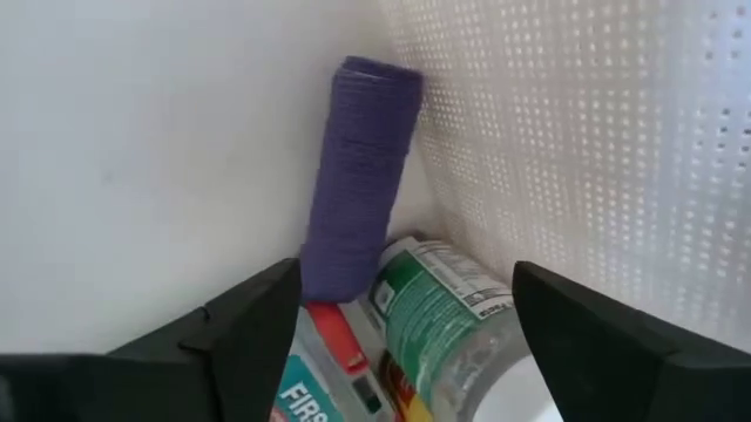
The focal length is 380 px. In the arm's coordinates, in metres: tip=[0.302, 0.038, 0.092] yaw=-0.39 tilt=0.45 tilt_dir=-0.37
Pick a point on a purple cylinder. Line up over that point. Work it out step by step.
Purple cylinder: at (354, 176)
Going straight down, the gripper lands at: (339, 215)
Offset right in the image: about 0.007 m
Offset up in the image: about 0.017 m
Image right, in the arm's axes = (cos(yaw), sin(yaw)) = (cos(-0.39), sin(-0.39)) = (0.925, -0.380)
Image up, in the arm's axes = (-sin(yaw), cos(yaw)) = (0.380, 0.925)
Move = offset right * image right + offset up * image up = 0.007 * (0.925, -0.380) + 0.017 * (0.380, 0.925) = (0.013, 0.013) m
Goal = tip + move = (0.302, 0.038) + (0.013, 0.013) = (0.315, 0.051) m
Length of the move = sqrt(0.013^2 + 0.013^2) = 0.018 m
Already lined up (within 0.02 m)? 0.018 < 0.02, so yes
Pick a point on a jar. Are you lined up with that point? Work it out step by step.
Jar: at (452, 317)
Going straight down, the gripper lands at: (339, 215)
Offset right in the image: about 0.038 m
Offset up in the image: about -0.042 m
Image right, in the arm's axes = (cos(yaw), sin(yaw)) = (cos(-0.39), sin(-0.39)) = (0.925, -0.380)
Image up, in the arm's axes = (-sin(yaw), cos(yaw)) = (0.380, 0.925)
Move = offset right * image right + offset up * image up = 0.038 * (0.925, -0.380) + (-0.042) * (0.380, 0.925) = (0.019, -0.053) m
Goal = tip + move = (0.302, 0.038) + (0.019, -0.053) = (0.321, -0.015) m
Length of the move = sqrt(0.019^2 + (-0.053)^2) = 0.056 m
Lined up (within 0.02 m)? 0.056 >= 0.02, so no
